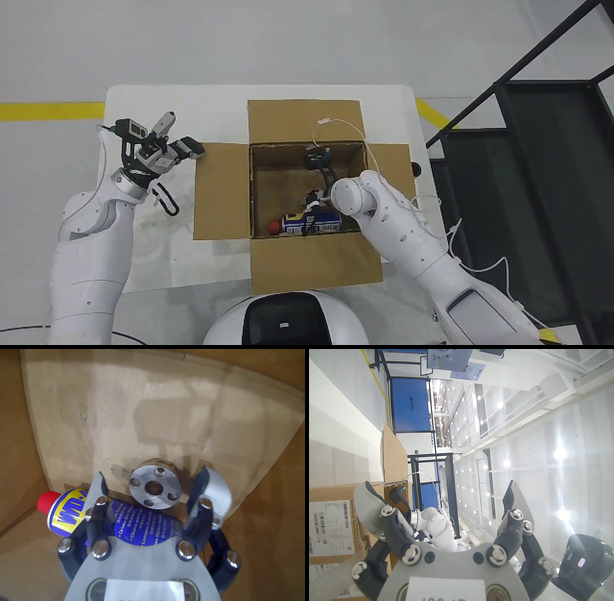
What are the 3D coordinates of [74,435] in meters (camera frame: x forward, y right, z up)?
(0.133, -0.090, 0.043)

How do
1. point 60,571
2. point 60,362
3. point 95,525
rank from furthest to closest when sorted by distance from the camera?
point 60,571 > point 60,362 > point 95,525

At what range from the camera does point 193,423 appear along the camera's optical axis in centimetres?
9.8

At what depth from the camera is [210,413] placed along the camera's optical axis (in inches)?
3.60

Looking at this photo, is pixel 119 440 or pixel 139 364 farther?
pixel 119 440

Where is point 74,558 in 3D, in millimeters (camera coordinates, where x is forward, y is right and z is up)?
(62, -43, -50)

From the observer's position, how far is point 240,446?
9.8 centimetres

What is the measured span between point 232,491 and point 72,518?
0.596 ft

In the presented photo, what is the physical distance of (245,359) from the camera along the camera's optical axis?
61 mm

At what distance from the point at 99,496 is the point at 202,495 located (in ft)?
0.260

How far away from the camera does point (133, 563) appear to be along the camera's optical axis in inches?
2.09

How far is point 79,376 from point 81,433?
56 millimetres

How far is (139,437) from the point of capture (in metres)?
0.117

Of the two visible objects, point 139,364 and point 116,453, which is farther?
point 116,453

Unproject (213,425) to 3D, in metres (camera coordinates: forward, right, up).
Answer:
(0.095, 0.055, 0.040)

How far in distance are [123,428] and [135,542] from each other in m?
0.117

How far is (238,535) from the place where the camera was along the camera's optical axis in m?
0.115

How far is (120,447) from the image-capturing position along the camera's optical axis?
12.7cm

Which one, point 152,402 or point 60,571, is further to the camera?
point 60,571

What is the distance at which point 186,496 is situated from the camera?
13.9cm

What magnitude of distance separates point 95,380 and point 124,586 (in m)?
0.149

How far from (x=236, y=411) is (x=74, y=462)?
18.9 centimetres

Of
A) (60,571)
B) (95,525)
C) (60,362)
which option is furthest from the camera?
(60,571)
